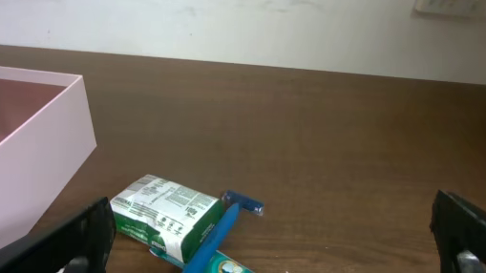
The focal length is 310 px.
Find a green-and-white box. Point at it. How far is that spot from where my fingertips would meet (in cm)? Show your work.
Where the fingertips would meet: pixel (261, 213), depth ≈ 9.5 cm
Green-and-white box: pixel (167, 215), depth ≈ 24.7 cm
Ahead = object depth - fingertip depth = 24.7 - 9.5 = 15.2 cm
Right of the fingertips ≈ -7.5 cm
Down from the fingertips ≈ 5.8 cm
Straight-line distance = √(ahead² + right² + down²) = √(15.2² + (-7.5)² + 5.8²) = 17.9 cm
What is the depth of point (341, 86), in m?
0.589
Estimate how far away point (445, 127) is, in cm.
49.9
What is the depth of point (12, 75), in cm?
31.1
